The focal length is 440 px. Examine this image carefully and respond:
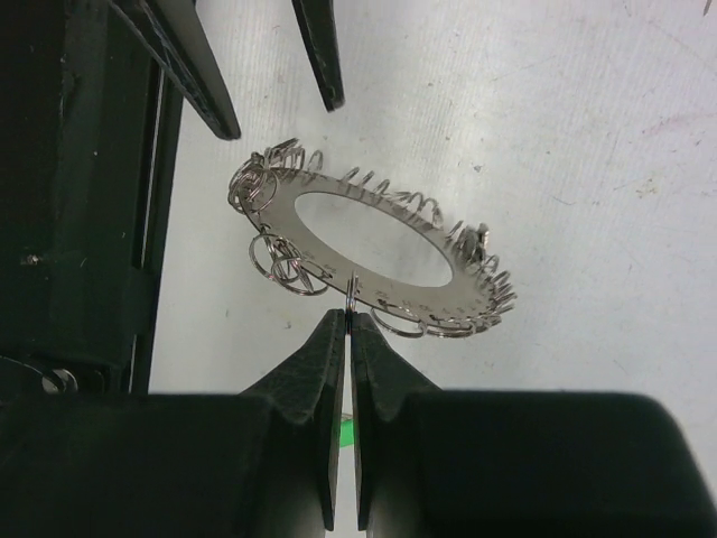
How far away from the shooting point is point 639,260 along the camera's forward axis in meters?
0.34

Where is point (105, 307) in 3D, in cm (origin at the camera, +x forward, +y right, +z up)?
(35.7, -20.4, -3.3)

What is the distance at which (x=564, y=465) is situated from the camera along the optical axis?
3.0 centimetres

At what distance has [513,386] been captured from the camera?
36.3cm

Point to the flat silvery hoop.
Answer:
(336, 193)

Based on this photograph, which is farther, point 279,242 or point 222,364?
point 222,364

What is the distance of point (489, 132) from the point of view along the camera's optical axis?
31.9cm

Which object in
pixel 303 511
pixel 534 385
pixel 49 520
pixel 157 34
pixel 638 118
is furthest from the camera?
pixel 534 385

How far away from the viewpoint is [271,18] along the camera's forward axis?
305mm

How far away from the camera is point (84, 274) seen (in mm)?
350

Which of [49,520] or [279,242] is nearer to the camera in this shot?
[49,520]

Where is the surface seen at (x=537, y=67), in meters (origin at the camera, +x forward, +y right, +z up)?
(0.308, 0.128, 0.141)

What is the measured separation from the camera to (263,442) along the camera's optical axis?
0.04 metres

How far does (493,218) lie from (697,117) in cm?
15.9

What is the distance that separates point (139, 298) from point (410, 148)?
24.6cm

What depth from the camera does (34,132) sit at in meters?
0.33

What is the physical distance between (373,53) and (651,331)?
0.998 ft

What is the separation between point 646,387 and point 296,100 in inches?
14.20
